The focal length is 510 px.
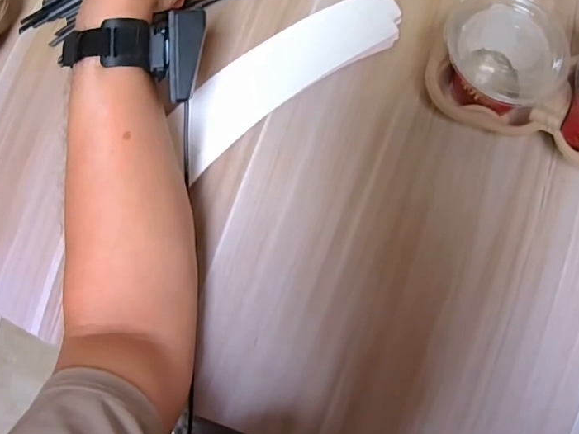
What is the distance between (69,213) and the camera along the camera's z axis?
13.63 inches

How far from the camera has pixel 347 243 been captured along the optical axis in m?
0.419

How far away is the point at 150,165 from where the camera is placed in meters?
0.348

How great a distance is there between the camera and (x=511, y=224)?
0.407 m

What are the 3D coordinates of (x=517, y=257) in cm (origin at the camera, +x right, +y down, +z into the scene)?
(19.2, 3.6, 40.0)

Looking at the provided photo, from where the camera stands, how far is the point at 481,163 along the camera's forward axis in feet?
1.366

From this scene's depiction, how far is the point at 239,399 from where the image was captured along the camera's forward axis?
15.90 inches

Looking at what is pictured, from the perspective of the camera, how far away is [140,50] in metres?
0.333

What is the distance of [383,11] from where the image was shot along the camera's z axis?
0.423 m

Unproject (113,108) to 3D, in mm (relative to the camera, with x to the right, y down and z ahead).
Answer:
(-122, -74, 332)

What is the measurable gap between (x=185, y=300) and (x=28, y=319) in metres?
0.188

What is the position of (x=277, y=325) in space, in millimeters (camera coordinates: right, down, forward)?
(-11, 90, 413)

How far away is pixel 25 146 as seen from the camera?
45.9 cm
